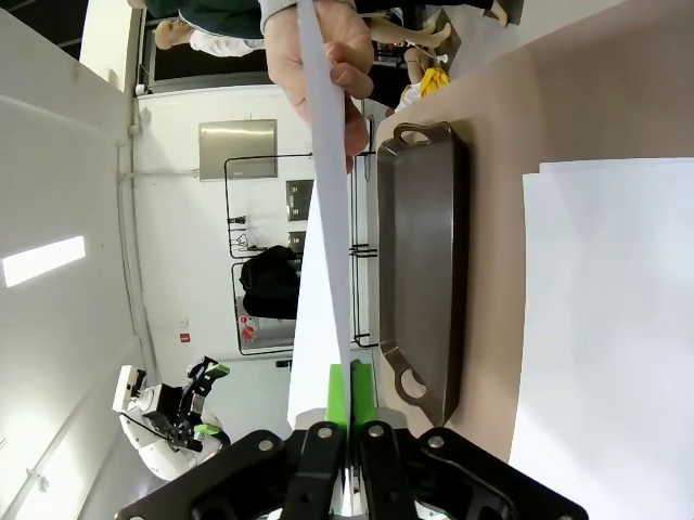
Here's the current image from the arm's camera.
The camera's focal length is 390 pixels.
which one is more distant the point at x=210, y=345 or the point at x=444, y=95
The point at x=210, y=345
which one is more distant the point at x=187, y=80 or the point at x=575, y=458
The point at x=187, y=80
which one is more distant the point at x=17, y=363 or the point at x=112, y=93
The point at x=112, y=93
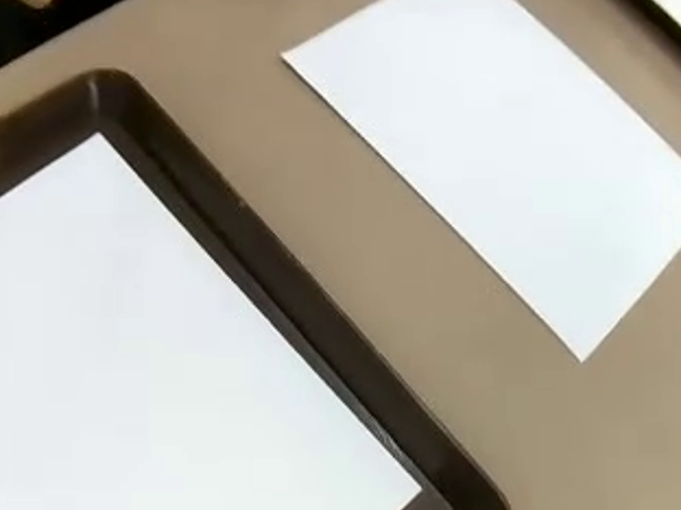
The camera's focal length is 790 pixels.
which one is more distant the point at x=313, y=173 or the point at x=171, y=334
The point at x=313, y=173
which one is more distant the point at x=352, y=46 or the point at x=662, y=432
The point at x=352, y=46
